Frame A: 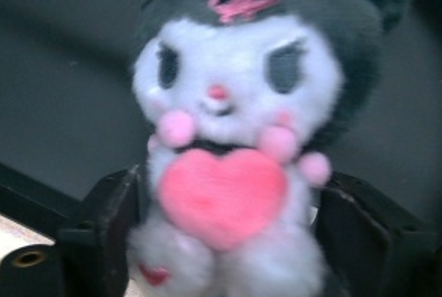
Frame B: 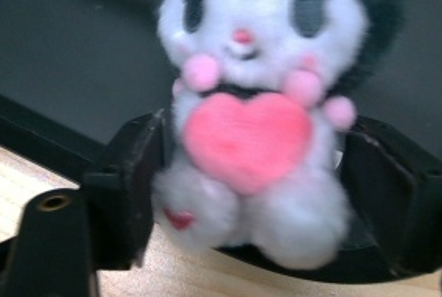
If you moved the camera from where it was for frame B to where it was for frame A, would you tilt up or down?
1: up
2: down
1: up

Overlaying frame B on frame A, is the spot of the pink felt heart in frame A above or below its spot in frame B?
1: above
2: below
2: below

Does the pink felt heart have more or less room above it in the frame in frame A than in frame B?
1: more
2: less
1: more

